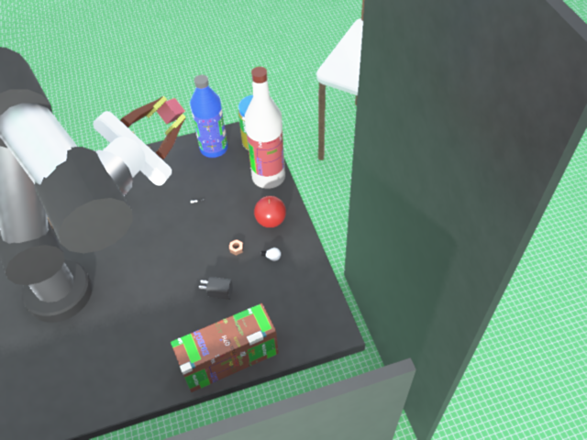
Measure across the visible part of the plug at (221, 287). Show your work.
True size ≈ 5.7 cm
Opposite edges: (203, 286), (232, 289)
Apparent size = √((232 - 203)² + (289 - 286)²) = 29 px
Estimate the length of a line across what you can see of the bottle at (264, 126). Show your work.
True size ≈ 7.3 cm
Opposite edges: (246, 128), (282, 126)
Apparent size = √((282 - 246)² + (128 - 126)²) = 36 px
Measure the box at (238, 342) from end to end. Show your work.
True size ≈ 17.0 cm
Opposite edges: (181, 367), (273, 327)
Apparent size = √((273 - 181)² + (367 - 327)²) = 100 px
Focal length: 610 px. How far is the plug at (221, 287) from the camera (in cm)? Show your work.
Depth = focal length · true size / apparent size = 610 · 5.7 / 29 = 119.9 cm
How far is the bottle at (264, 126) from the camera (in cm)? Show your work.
Depth = focal length · true size / apparent size = 610 · 7.3 / 36 = 123.7 cm
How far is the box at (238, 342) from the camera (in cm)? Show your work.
Depth = focal length · true size / apparent size = 610 · 17.0 / 100 = 103.7 cm
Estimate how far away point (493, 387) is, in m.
2.025
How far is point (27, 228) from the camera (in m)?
1.009
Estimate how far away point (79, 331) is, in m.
1.176
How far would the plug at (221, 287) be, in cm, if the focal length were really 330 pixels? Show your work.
Depth = focal length · true size / apparent size = 330 · 5.7 / 29 = 64.9 cm
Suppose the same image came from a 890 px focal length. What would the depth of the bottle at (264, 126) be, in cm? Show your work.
Depth = focal length · true size / apparent size = 890 · 7.3 / 36 = 180.5 cm
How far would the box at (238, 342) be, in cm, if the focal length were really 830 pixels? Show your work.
Depth = focal length · true size / apparent size = 830 · 17.0 / 100 = 141.1 cm
